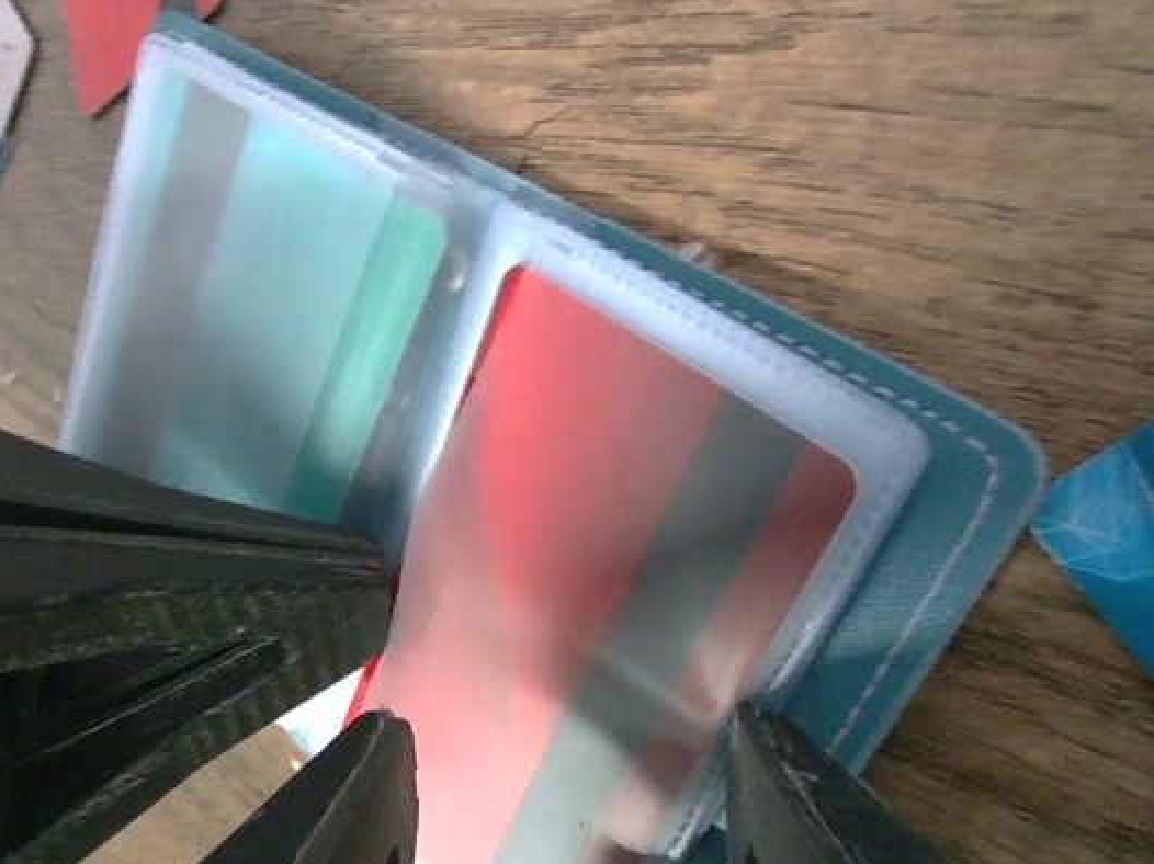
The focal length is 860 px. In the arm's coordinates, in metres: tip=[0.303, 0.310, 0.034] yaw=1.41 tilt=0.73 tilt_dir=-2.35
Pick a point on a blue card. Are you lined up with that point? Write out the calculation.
Blue card: pixel (1152, 525)
Spot straight below the gripper: (614, 738)
Offset right in the image ≈ 0.053 m
Offset up in the image ≈ 0.030 m
Image right, in the arm's axes = (cos(yaw), sin(yaw)) = (cos(1.41), sin(1.41)) = (0.160, 0.987)
Image up, in the arm's axes = (-sin(yaw), cos(yaw)) = (-0.987, 0.160)
Move = offset right · image right + offset up · image up = 0.053 · (0.160, 0.987) + 0.030 · (-0.987, 0.160) = (-0.021, 0.057) m
Target = tip + move = (0.303, 0.310) + (-0.021, 0.057) = (0.282, 0.367) m
Length of the move = √((-0.021)² + 0.057²) = 0.061 m
Lined up (within 0.02 m)? 0.061 ≥ 0.02, so no
